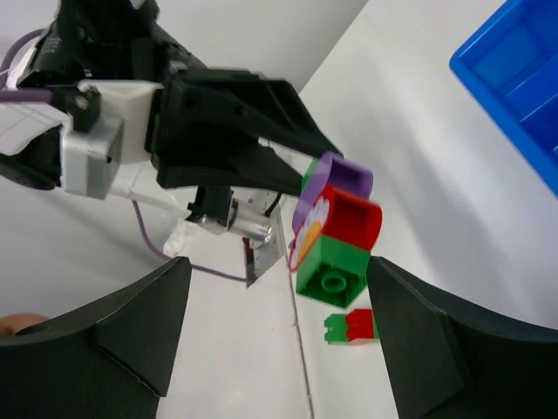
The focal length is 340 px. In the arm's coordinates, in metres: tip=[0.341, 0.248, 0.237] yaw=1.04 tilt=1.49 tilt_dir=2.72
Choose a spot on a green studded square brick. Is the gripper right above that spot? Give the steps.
Green studded square brick: at (332, 271)
Going straight down, the gripper lands at: (527, 338)
Offset right in the picture ≈ -0.013 m
Offset up in the picture ≈ 0.012 m
Picture right, in the arm's axes = (cos(yaw), sin(yaw)) = (cos(1.04), sin(1.04)) = (0.506, 0.862)
Picture up, in the arm's axes = (-sin(yaw), cos(yaw)) = (-0.862, 0.506)
Move = offset right × picture right + offset up × picture up = -0.013 × (0.506, 0.862) + 0.012 × (-0.862, 0.506) = (-0.017, -0.005) m
Goal = tip + move = (0.341, 0.248) + (-0.017, -0.005) = (0.324, 0.243) m
Distance to move = √((-0.017)² + (-0.005)²) = 0.018 m
Lined up (within 0.02 m)? 0.018 < 0.02, so yes
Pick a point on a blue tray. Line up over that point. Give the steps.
Blue tray: at (506, 63)
Going straight down, the gripper lands at: (527, 338)
Offset right in the picture ≈ 0.084 m (measured in the arm's xy plane; from this camera angle, the point appears left of the landing spot)
Offset up in the picture ≈ 0.224 m
Picture right, in the arm's axes = (cos(yaw), sin(yaw)) = (cos(1.04), sin(1.04)) = (0.506, 0.862)
Picture up, in the arm's axes = (-sin(yaw), cos(yaw)) = (-0.862, 0.506)
Move = offset right × picture right + offset up × picture up = 0.084 × (0.506, 0.862) + 0.224 × (-0.862, 0.506) = (-0.151, 0.186) m
Goal = tip + move = (0.341, 0.248) + (-0.151, 0.186) = (0.190, 0.434) m
Distance to move = √((-0.151)² + 0.186²) = 0.240 m
Lined up already (within 0.02 m)? 0.240 ≥ 0.02, so no
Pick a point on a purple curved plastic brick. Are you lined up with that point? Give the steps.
Purple curved plastic brick: at (334, 170)
Going straight down, the gripper lands at: (527, 338)
Offset right in the picture ≈ -0.010 m
Offset up in the picture ≈ 0.084 m
Picture right, in the arm's axes = (cos(yaw), sin(yaw)) = (cos(1.04), sin(1.04)) = (0.506, 0.862)
Picture up, in the arm's axes = (-sin(yaw), cos(yaw)) = (-0.862, 0.506)
Move = offset right × picture right + offset up × picture up = -0.010 × (0.506, 0.862) + 0.084 × (-0.862, 0.506) = (-0.077, 0.034) m
Goal = tip + move = (0.341, 0.248) + (-0.077, 0.034) = (0.264, 0.282) m
Distance to move = √((-0.077)² + 0.034²) = 0.084 m
Lined up (within 0.02 m)? 0.084 ≥ 0.02, so no
